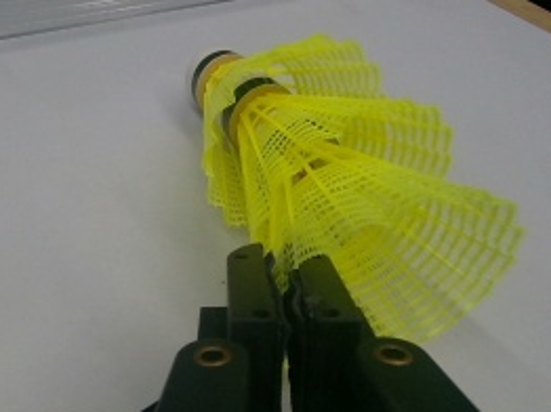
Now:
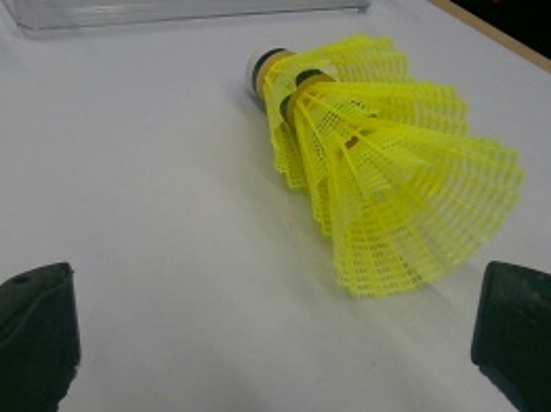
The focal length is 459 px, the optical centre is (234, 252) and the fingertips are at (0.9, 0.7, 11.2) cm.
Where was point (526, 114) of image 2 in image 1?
[541, 100]
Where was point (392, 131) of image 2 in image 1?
[348, 165]
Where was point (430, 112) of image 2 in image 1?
[405, 138]
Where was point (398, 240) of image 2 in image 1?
[365, 297]
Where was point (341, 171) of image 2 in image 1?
[281, 215]
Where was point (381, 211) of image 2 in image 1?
[338, 262]
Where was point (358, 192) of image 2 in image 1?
[293, 249]
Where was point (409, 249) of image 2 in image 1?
[375, 310]
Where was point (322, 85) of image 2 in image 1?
[273, 96]
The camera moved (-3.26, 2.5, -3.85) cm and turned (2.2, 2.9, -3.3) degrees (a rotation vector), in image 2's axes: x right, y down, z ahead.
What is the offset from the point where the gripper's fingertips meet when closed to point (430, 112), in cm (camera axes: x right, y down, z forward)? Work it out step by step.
Match in image 1: (405, 138)
Lens distortion: small
Corrected for the turn = (405, 138) rotated by (-2.2, -2.9, 3.3) degrees = (383, 167)
Disparity in y = 167 - 112 = 55 px
Pixels from centre = 167 - 252 = -85 px
Depth = (focal length · move down - pixels from centre · move ahead) / disparity = (459 · 2.5 - (-85) · (-3.85)) / 55 = (1147.5 - 327.25) / 55 = 820.25 / 55 = 14.9 cm
Right of the camera = (x - centre x) · depth / focal length = (430 - 234) · 14.9 / 459 = 6.4 cm
Down from the camera = (y - centre y) · depth / focal length = (112 - 252) · 14.9 / 459 = -4.5 cm
Offset = (right, down, depth) - fingertips = (6.4, -4.5, 14.9) - (0.9, 0.7, 11.2) = (5.5, -5.2, 3.7) cm
Would closing now pinch that exact spot? no
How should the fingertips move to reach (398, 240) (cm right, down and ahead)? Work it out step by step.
Match in image 1: (365, 297)
Lens distortion: small
Corrected for the turn = (365, 297) rotated by (-2.2, -2.9, 3.3) degrees = (338, 321)
Disparity in y = 321 - 240 = 81 px
Pixels from centre = 321 - 252 = 69 px
Depth = (focal length · move down - pixels from centre · move ahead) / disparity = (459 · 2.5 - 69 · (-3.85)) / 81 = (1147.5 - (-265.65)) / 81 = 1413.15 / 81 = 17.4 cm
Right of the camera = (x - centre x) · depth / focal length = (398 - 234) · 17.4 / 459 = 6.2 cm
Down from the camera = (y - centre y) · depth / focal length = (240 - 252) · 17.4 / 459 = -0.5 cm
Offset = (right, down, depth) - fingertips = (6.2, -0.5, 17.4) - (0.9, 0.7, 11.2) = (5.3, -1.2, 6.2) cm
Would closing now pinch that exact spot? no
